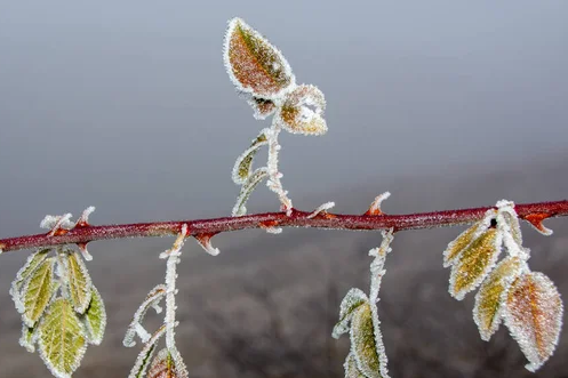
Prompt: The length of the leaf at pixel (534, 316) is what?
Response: 2.2 cm

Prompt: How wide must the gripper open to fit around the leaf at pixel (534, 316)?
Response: 1.3 cm

